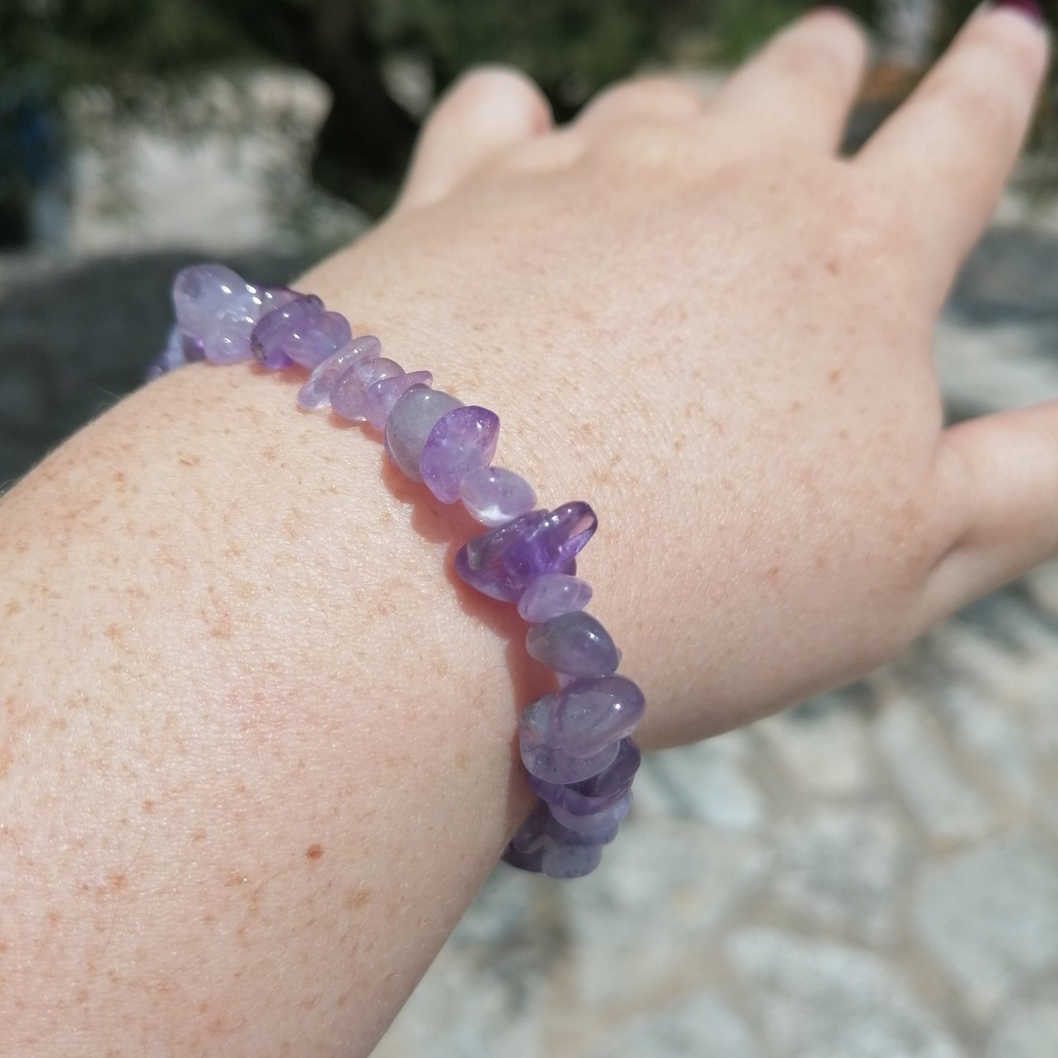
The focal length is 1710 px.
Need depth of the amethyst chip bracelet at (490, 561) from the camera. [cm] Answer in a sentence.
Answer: That's 15.8 centimetres.
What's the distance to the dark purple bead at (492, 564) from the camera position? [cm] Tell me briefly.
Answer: 15.8 centimetres from the camera.
